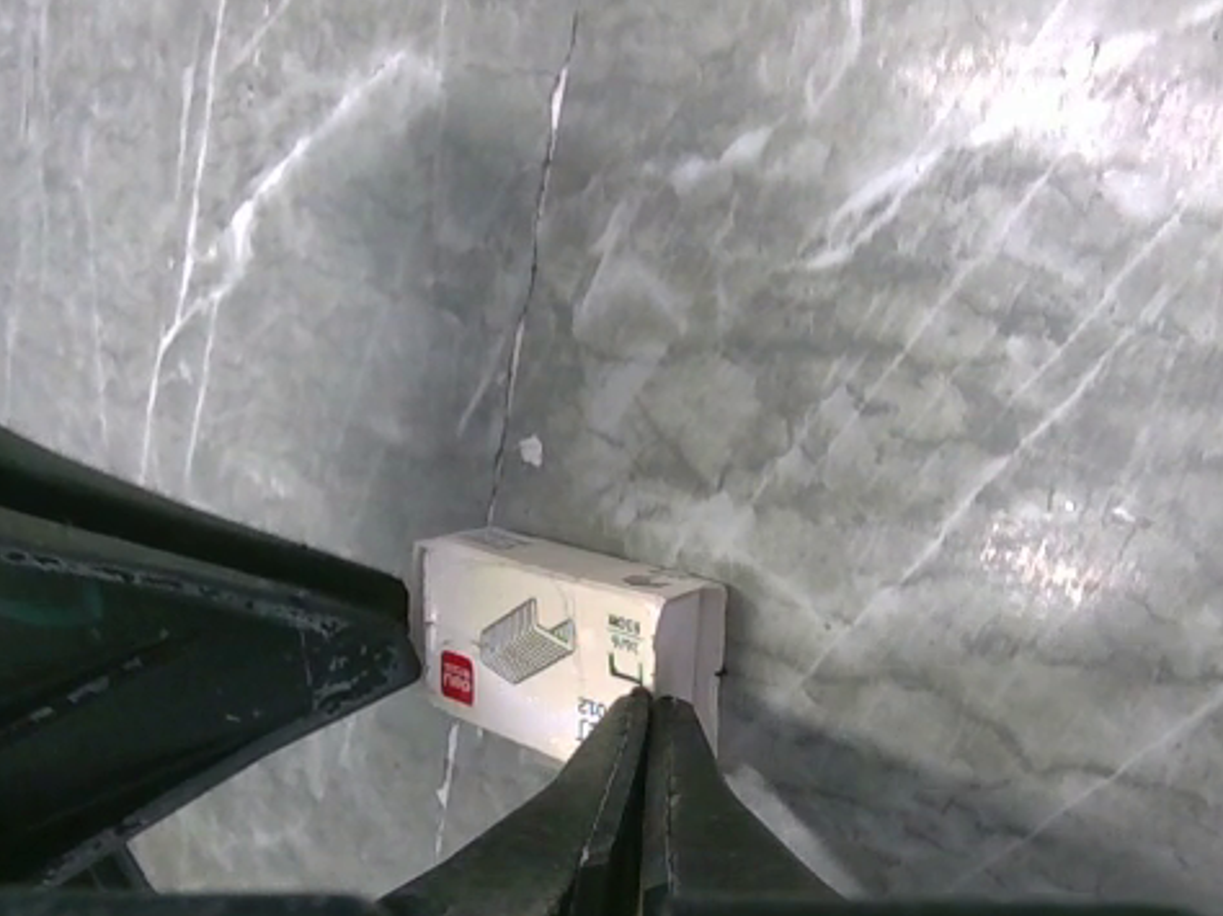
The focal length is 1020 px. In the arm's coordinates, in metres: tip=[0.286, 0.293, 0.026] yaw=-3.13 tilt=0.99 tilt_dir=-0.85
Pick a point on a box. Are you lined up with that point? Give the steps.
Box: pixel (543, 630)
Spot straight below the gripper: (715, 705)
Error right in the picture ≈ -0.019 m
Error up in the picture ≈ 0.012 m
Picture right, in the arm's axes = (cos(yaw), sin(yaw)) = (cos(-3.13), sin(-3.13)) = (-1.000, -0.012)
Picture up, in the arm's axes = (-sin(yaw), cos(yaw)) = (0.012, -1.000)
Move = error right × picture right + error up × picture up = -0.019 × (-1.000, -0.012) + 0.012 × (0.012, -1.000) = (0.019, -0.012) m
Target = tip + move = (0.286, 0.293) + (0.019, -0.012) = (0.305, 0.281) m
Distance to move = √(0.019² + (-0.012)²) = 0.022 m
Lined up (within 0.02 m)? 0.022 ≥ 0.02, so no
